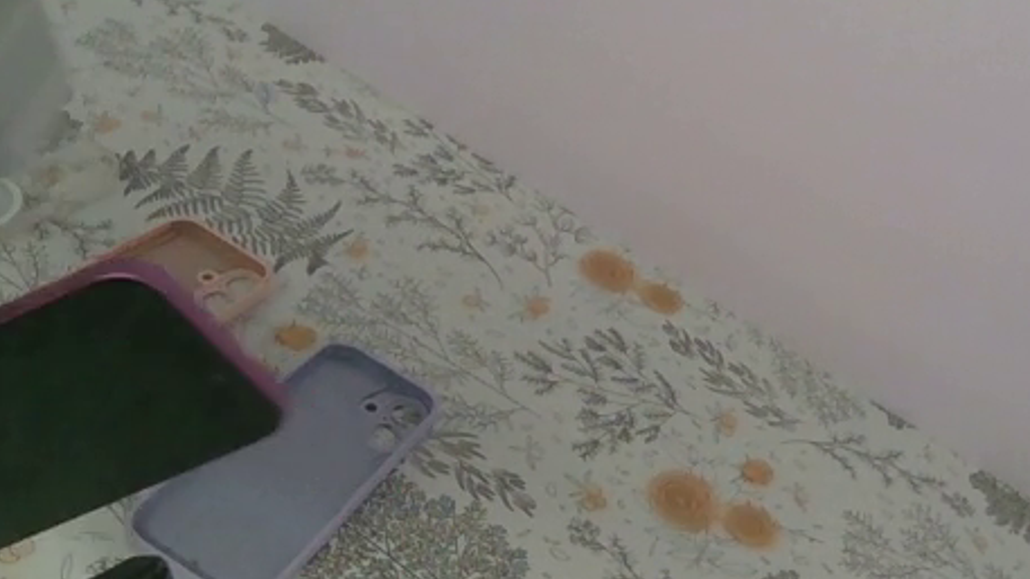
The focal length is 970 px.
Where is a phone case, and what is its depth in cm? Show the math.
Location: (212, 264)
Edges: (142, 235), (262, 298)
Size in pixels = sqrt((262 - 142)**2 + (298 - 235)**2) = 136 px
Physical size ~ 7.9 cm
Distance = focal length * physical size / size in pixels = 970 * 7.9 / 136 = 56.3 cm
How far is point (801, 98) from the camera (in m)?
0.566
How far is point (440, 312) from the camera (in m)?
0.584
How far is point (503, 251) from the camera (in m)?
0.641
